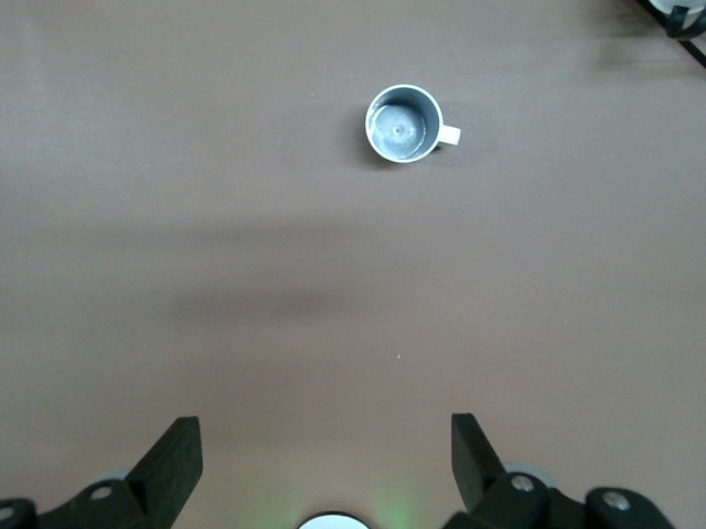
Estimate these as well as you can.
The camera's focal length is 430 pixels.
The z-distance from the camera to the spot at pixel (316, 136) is 0.555 m.
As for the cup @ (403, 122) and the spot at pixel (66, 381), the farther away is the spot at pixel (66, 381).
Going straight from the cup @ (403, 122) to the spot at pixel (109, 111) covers 0.382 m.
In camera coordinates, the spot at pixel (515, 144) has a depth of 0.551 m.
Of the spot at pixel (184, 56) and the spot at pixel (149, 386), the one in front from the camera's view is the spot at pixel (184, 56).
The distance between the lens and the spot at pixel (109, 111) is 0.553 m.
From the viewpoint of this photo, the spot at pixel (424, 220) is 0.577 m away.
